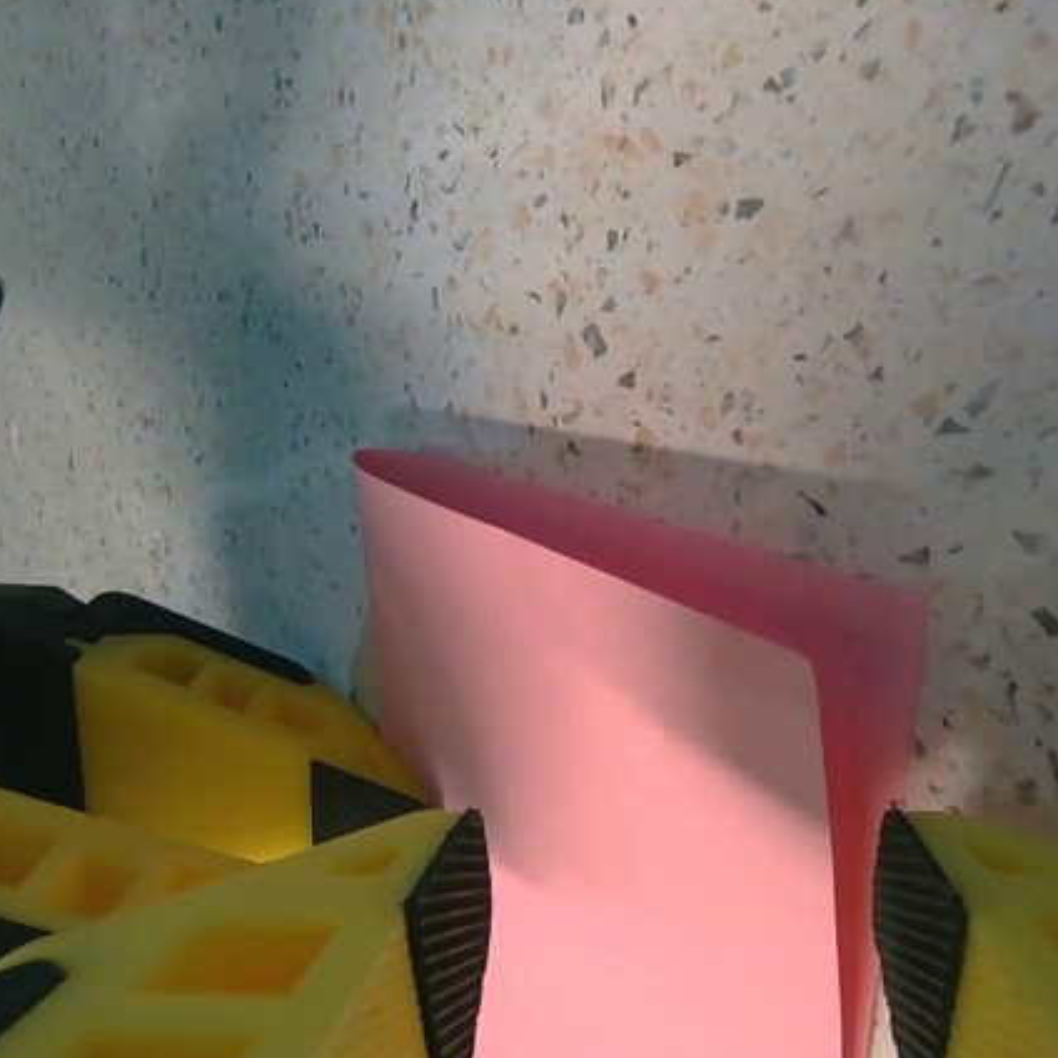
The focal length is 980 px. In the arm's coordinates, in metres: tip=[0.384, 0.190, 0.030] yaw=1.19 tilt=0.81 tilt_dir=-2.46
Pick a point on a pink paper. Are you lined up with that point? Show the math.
Pink paper: pixel (672, 709)
Where the gripper would land if it went straight down: (790, 802)
Error right in the image ~ -0.017 m
Error up in the image ~ 0.007 m
Image right, in the arm's axes = (cos(yaw), sin(yaw)) = (cos(1.19), sin(1.19)) = (0.372, 0.928)
Image up, in the arm's axes = (-sin(yaw), cos(yaw)) = (-0.928, 0.372)
Move = error right * image right + error up * image up = -0.017 * (0.372, 0.928) + 0.007 * (-0.928, 0.372) = (-0.013, -0.013) m
Goal = tip + move = (0.384, 0.190) + (-0.013, -0.013) = (0.371, 0.177) m
Length of the move = sqrt((-0.013)**2 + (-0.013)**2) = 0.018 m
Lined up (within 0.02 m)? 0.018 < 0.02, so yes
